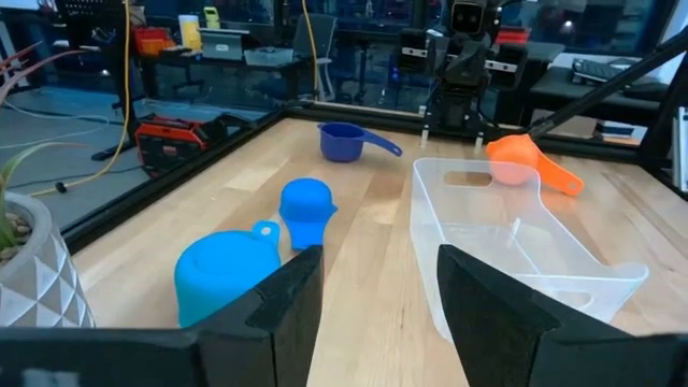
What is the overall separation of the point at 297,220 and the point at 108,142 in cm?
306.1

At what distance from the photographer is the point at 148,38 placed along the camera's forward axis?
211.3 centimetres

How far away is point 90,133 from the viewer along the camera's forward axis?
292.9cm

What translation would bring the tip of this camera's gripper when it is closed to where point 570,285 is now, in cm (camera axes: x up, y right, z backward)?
(-3.9, 13.7, -11.8)

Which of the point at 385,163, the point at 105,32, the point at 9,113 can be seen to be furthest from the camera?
the point at 9,113

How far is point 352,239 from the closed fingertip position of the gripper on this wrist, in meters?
0.28

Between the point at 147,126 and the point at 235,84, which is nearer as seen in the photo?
the point at 147,126

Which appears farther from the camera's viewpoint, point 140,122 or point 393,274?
point 140,122

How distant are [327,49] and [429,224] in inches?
113.82

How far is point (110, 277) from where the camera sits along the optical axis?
304mm

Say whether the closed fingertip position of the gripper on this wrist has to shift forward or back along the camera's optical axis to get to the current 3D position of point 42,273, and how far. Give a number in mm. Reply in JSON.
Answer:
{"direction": "forward", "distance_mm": 41}

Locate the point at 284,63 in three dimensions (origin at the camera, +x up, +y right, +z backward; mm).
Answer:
(766, -362, -1996)

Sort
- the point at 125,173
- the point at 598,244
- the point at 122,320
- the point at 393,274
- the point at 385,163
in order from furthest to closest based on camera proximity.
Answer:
the point at 125,173 > the point at 385,163 > the point at 598,244 > the point at 393,274 > the point at 122,320

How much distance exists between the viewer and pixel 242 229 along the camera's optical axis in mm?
388

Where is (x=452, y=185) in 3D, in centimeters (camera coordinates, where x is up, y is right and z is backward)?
(1.4, 12.2, -40.5)

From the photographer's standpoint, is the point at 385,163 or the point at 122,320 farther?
the point at 385,163

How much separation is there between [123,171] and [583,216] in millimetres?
2619

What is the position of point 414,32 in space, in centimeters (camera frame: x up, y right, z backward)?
(25.5, 10.4, -53.7)

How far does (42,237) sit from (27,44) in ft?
16.61

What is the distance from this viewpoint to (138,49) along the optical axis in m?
2.10

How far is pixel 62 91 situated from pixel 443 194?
5.13 m

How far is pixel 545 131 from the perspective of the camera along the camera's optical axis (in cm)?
66.5

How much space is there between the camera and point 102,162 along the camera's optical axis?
242.8cm

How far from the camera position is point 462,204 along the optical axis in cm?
41.4

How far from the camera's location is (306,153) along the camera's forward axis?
60.5cm

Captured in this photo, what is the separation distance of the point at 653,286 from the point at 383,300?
0.28 m

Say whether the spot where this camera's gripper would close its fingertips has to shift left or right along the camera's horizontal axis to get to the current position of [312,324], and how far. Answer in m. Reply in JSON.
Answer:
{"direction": "left", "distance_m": 0.019}
